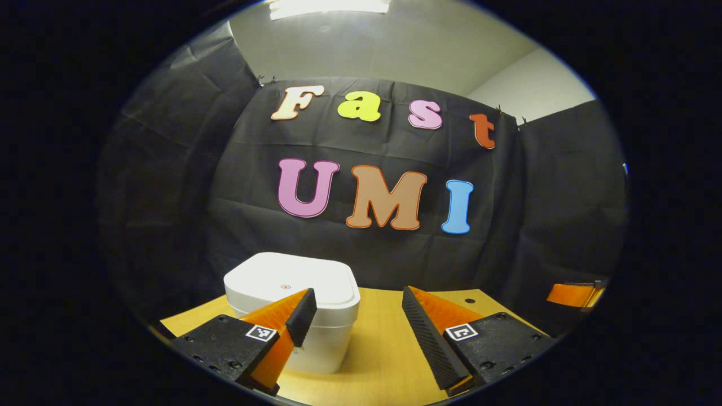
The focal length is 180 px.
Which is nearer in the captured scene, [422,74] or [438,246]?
[438,246]

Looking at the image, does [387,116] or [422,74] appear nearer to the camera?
[387,116]

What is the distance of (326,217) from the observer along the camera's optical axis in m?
0.77

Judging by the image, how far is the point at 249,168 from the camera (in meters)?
0.77

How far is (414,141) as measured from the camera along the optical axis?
776mm

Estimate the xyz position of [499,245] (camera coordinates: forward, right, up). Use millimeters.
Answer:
(679, 699, -233)

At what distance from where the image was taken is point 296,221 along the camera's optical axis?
77.4 cm

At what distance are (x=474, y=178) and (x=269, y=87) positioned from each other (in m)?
1.40

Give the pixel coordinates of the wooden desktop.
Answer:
(383, 349)

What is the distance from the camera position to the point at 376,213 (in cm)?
76.9

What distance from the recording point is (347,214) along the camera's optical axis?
772 millimetres

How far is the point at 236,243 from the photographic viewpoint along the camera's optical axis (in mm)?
755

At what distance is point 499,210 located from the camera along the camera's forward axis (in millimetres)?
696

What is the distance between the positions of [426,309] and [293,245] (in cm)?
77.7

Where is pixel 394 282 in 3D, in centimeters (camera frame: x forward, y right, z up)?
(77.5, 16.2, -42.3)

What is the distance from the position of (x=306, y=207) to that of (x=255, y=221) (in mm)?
283

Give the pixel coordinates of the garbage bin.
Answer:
[331, 316]

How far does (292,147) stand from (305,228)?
17.74 inches
